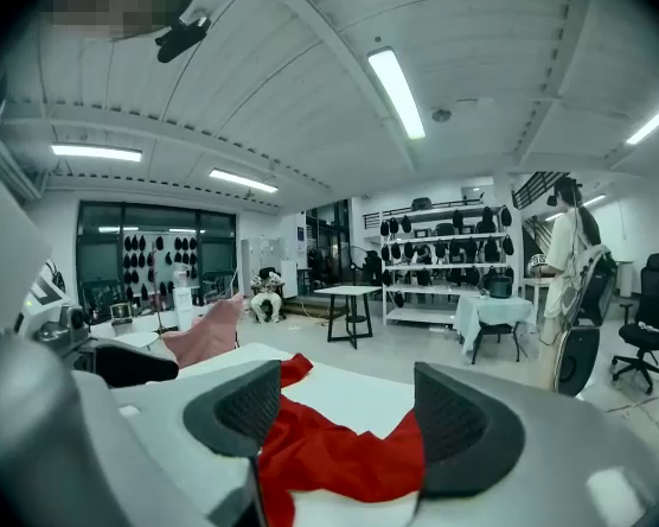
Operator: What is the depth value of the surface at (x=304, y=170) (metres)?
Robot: 3.227 m
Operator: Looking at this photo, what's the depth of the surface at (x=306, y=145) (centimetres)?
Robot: 246.9 cm
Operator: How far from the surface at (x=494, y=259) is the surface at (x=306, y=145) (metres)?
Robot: 3.235 m
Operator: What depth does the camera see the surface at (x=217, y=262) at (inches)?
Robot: 160.8 in
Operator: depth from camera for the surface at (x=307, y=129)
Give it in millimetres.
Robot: 2119 mm
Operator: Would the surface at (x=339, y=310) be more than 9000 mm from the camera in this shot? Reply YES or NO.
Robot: NO
